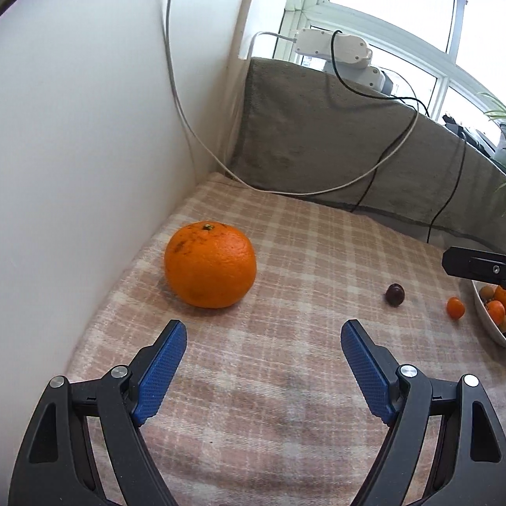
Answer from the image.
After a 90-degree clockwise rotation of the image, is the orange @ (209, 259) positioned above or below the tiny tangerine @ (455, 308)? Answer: above
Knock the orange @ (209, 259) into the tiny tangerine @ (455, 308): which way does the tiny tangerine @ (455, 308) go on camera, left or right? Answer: right
